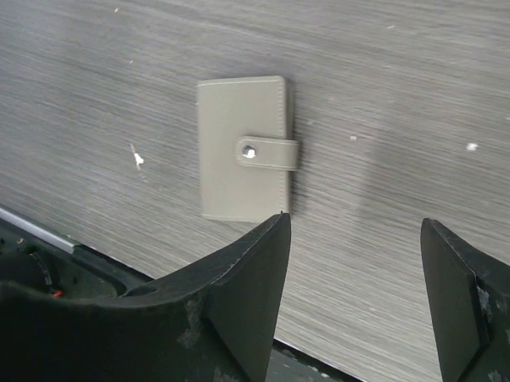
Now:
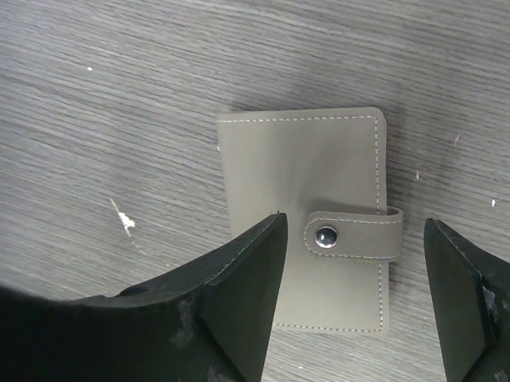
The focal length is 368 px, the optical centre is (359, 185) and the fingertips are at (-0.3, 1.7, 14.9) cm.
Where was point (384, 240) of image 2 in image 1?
[284, 155]
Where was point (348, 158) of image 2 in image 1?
[265, 105]
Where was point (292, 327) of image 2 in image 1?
[228, 217]
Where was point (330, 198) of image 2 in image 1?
[254, 129]
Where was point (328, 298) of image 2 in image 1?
[251, 196]
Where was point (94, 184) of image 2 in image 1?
[122, 135]
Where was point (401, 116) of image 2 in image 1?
[301, 86]
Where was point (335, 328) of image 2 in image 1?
[254, 218]
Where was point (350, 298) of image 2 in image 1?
[263, 196]
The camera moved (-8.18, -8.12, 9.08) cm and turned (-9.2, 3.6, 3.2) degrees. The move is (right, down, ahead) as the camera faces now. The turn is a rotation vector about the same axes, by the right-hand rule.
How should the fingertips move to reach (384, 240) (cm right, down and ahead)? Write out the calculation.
Same point in image 1: (284, 155)
Lens distortion: small
Corrected for the turn = (284, 155) rotated by (9.2, -3.6, -3.2) degrees = (254, 98)
Disparity in y = 98 - 240 = -142 px
Pixels from centre = 98 - 185 = -87 px
Depth = (focal length * move down - pixels from centre * move ahead) / disparity = (368 * (-8.12) - (-87) * 9.08) / (-142) = (-2988.16 - (-789.96)) / (-142) = -2198.2 / (-142) = 15.5 cm
Right of the camera = (x - centre x) * depth / focal length = (384 - 359) * 15.5 / 368 = 1.1 cm
Down from the camera = (y - centre y) * depth / focal length = (240 - 185) * 15.5 / 368 = 2.3 cm
Offset = (right, down, depth) - fingertips = (1.1, 2.3, 15.5) - (-0.3, 1.7, 14.9) = (1.4, 0.6, 0.6) cm
Would the fingertips close on that exact spot? yes
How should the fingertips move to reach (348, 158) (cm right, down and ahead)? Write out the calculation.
Same point in image 1: (265, 105)
Lens distortion: small
Corrected for the turn = (265, 105) rotated by (9.2, -3.6, -3.2) degrees = (228, 45)
Disparity in x = 228 - 348 = -120 px
Pixels from centre = 228 - 359 = -131 px
Depth = (focal length * move right - pixels from centre * move ahead) / disparity = (368 * (-8.18) - (-131) * 9.08) / (-120) = (-3010.24 - (-1189.48)) / (-120) = -1820.76 / (-120) = 15.2 cm
Right of the camera = (x - centre x) * depth / focal length = (348 - 359) * 15.2 / 368 = -0.5 cm
Down from the camera = (y - centre y) * depth / focal length = (158 - 185) * 15.2 / 368 = -1.1 cm
Offset = (right, down, depth) - fingertips = (-0.5, -1.1, 15.2) - (-0.3, 1.7, 14.9) = (-0.2, -2.8, 0.3) cm
Would the fingertips close on that exact spot? no
